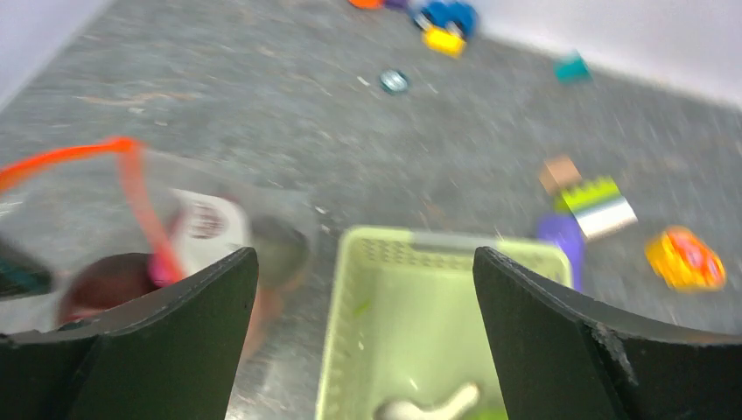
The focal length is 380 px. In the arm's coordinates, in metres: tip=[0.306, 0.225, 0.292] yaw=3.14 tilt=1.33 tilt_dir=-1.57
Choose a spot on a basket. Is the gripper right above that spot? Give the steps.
Basket: pixel (405, 341)
Going straight down, the gripper lands at: (377, 338)
Offset right in the picture ≈ 0.030 m
Offset up in the picture ≈ -0.003 m
Picture right, in the arm's axes = (cos(yaw), sin(yaw)) = (cos(3.14), sin(3.14)) = (-1.000, 0.002)
Picture up, in the arm's axes = (-sin(yaw), cos(yaw)) = (-0.002, -1.000)
Move = offset right × picture right + offset up × picture up = 0.030 × (-1.000, 0.002) + (-0.003) × (-0.002, -1.000) = (-0.030, 0.003) m
New position = tip + move = (0.306, 0.225) + (-0.030, 0.003) = (0.276, 0.228) m
Distance to move = √((-0.030)² + 0.003²) = 0.030 m
Lined up (within 0.02 m)? 0.030 ≥ 0.02, so no
